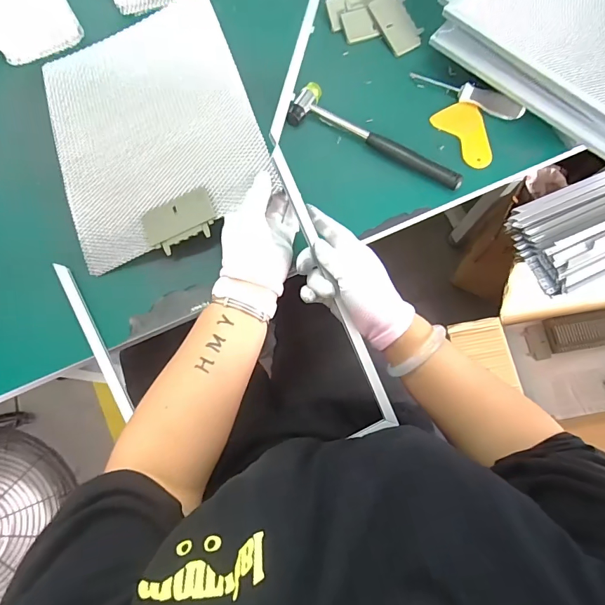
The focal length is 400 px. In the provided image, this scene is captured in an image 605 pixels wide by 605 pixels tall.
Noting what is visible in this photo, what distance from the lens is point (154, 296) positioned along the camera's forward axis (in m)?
0.474

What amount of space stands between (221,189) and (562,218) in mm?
570

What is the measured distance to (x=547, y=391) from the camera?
101.4 centimetres

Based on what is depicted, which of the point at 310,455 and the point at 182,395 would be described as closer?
the point at 310,455

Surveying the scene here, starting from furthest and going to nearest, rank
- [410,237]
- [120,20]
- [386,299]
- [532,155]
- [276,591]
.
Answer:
[410,237] > [120,20] > [532,155] > [386,299] > [276,591]

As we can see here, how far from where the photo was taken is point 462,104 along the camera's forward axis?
54.6 cm

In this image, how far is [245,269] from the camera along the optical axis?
427 mm

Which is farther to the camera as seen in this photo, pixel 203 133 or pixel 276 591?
pixel 203 133

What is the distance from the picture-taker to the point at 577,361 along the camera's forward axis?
0.994 metres

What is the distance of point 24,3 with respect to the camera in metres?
0.572

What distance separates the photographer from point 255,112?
46.1 cm

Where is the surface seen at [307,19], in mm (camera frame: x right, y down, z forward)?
(7, -355, 502)

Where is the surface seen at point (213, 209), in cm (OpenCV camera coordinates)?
(-10.1, -10.6, 45.5)

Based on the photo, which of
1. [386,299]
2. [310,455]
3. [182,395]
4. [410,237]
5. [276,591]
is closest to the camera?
[276,591]

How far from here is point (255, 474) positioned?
1.014 feet

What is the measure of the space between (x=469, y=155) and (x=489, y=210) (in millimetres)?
621

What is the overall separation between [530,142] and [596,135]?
7.1 centimetres

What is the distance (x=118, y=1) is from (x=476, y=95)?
52.8 centimetres

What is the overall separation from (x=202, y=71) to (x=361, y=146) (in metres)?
0.221

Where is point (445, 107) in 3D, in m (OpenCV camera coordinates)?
(0.196, -0.268, 0.549)

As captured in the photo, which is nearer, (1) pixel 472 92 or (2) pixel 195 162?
(2) pixel 195 162

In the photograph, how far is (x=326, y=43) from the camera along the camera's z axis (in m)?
0.575

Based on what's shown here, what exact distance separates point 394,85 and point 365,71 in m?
0.045
